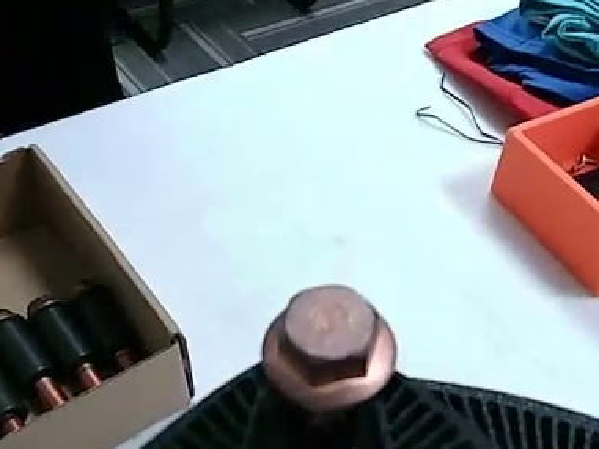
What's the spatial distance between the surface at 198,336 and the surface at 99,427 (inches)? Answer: roughly 2.9 inches
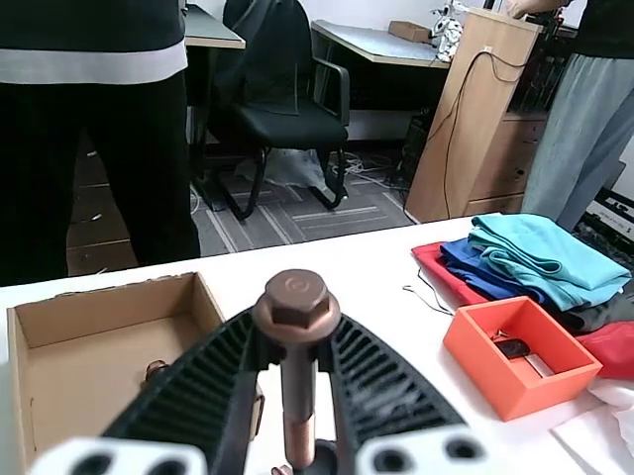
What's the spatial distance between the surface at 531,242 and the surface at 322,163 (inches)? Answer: roughly 63.1 inches
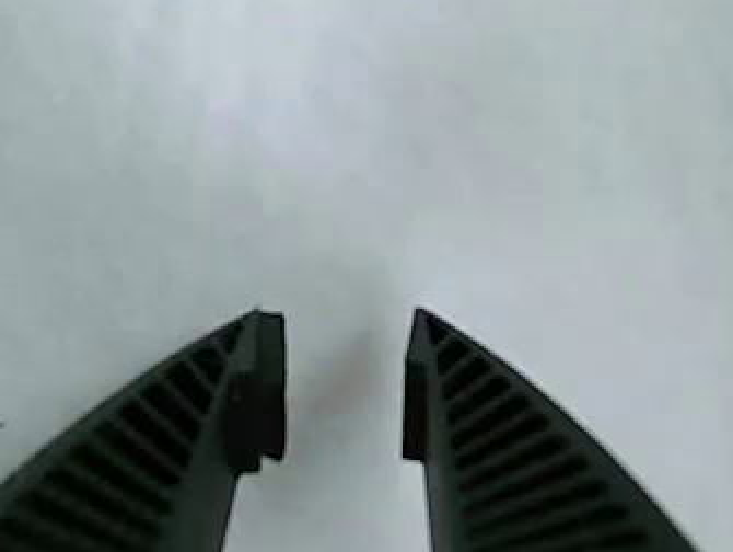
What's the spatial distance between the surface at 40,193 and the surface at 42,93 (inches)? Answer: roughly 0.6 inches
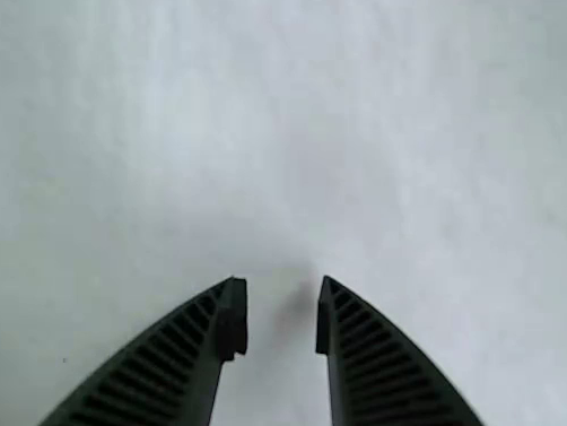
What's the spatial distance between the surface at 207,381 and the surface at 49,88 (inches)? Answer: roughly 3.8 inches
